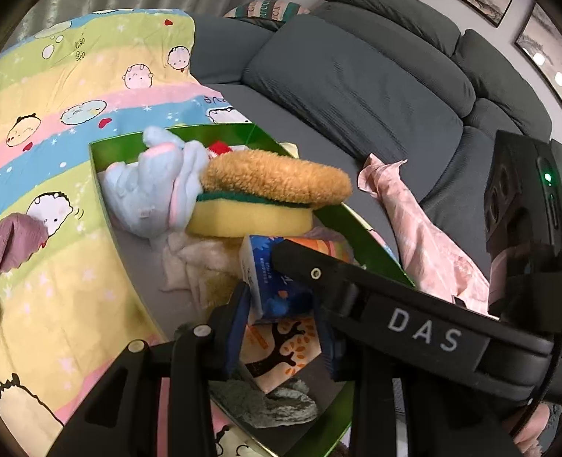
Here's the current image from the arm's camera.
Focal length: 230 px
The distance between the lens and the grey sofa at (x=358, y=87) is 50.4 centimetres.
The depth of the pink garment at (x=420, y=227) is 38.1 centimetres.
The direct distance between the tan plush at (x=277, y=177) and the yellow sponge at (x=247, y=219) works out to 3.6 centimetres.
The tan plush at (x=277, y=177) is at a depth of 13.6 centimetres.
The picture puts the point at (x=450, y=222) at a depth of 53.5 centimetres.
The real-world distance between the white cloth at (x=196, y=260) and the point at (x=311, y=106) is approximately 54.3 centimetres.
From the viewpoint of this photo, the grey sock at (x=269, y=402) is 9.6 centimetres away.
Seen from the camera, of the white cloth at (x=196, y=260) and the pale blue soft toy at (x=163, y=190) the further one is the white cloth.
